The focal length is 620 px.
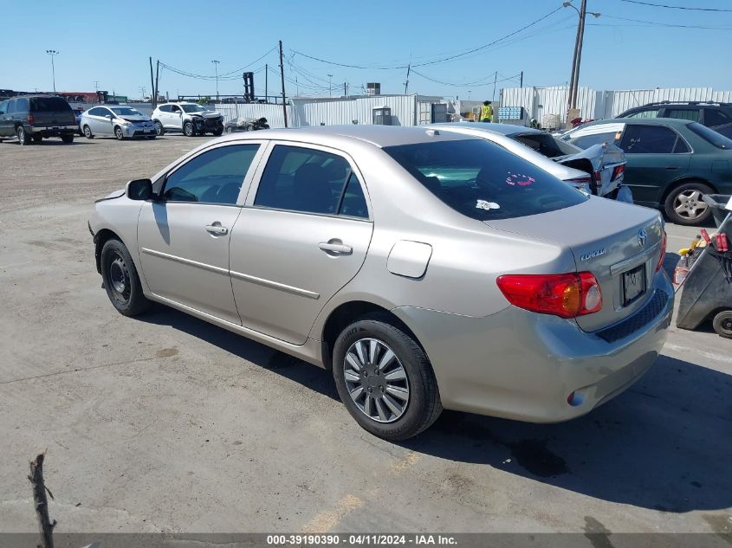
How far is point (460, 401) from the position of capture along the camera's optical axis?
3104 mm

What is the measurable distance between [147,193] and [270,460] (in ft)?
8.19

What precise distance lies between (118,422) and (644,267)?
3.18 m

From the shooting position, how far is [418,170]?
3.52 metres

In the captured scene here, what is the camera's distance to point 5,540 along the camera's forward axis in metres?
2.75

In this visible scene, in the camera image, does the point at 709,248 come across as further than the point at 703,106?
No

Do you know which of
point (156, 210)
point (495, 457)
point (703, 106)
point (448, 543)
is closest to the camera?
point (448, 543)

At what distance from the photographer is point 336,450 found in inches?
135

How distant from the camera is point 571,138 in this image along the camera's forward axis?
980 cm

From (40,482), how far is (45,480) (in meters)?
1.52

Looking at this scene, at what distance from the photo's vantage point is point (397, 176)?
3.43 metres

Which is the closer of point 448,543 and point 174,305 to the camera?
point 448,543

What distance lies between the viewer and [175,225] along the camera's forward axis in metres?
4.55

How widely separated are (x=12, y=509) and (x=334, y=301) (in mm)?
1872

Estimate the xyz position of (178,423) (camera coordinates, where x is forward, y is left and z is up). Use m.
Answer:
(3.71, 1.13, -0.90)

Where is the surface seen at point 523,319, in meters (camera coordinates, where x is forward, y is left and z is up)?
(2.81, -0.72, -0.20)

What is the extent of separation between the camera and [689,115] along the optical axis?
1243cm

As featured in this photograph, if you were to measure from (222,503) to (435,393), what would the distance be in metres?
1.18

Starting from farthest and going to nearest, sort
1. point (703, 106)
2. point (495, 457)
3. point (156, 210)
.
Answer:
point (703, 106), point (156, 210), point (495, 457)

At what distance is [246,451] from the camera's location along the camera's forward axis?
3416mm

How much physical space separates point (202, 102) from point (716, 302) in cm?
6885

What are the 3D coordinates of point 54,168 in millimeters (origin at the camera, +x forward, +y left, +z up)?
(17938, 9049, 3067)

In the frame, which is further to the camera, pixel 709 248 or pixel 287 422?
pixel 709 248
